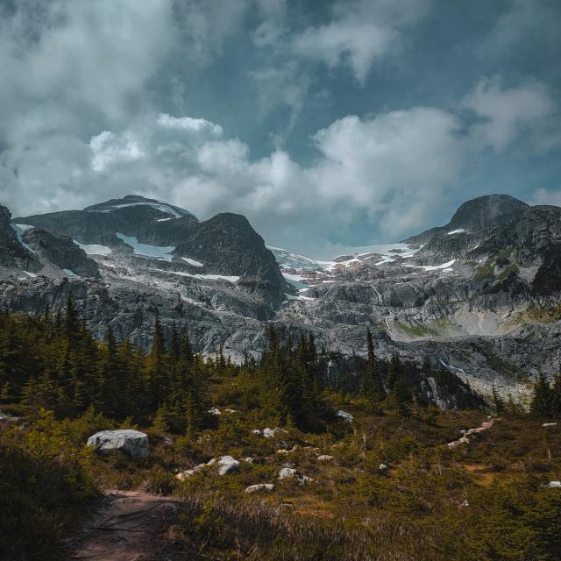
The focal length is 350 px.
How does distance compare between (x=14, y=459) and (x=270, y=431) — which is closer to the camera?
(x=14, y=459)

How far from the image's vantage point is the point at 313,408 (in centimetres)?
3734

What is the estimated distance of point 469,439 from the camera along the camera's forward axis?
35688mm

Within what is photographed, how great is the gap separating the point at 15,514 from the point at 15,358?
99.1 feet

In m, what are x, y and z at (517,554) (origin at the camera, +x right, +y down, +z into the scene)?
(4.98, 5.75, 7.37)

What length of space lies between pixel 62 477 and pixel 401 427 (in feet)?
119

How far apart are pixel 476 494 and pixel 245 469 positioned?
1092 centimetres

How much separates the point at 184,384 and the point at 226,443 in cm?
1026

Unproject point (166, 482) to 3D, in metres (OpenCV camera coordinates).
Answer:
(-3.49, 6.17, 10.70)

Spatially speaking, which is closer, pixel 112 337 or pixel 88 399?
pixel 88 399

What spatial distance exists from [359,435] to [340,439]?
6.03 ft

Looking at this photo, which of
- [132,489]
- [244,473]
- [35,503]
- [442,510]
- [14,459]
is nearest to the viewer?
[35,503]

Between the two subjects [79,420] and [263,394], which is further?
[263,394]

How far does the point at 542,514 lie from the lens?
26.5ft

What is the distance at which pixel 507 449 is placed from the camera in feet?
97.1

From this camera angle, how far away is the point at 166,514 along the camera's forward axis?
271 inches

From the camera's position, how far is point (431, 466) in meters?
23.7

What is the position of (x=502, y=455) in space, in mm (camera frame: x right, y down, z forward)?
(17839, 14039, 28156)

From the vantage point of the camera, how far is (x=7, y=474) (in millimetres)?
7168

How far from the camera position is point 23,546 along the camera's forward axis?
535 centimetres

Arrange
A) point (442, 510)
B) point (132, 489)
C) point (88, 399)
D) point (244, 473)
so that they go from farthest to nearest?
1. point (88, 399)
2. point (244, 473)
3. point (442, 510)
4. point (132, 489)

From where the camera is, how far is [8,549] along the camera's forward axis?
5.11 metres

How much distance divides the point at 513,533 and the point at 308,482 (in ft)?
37.5
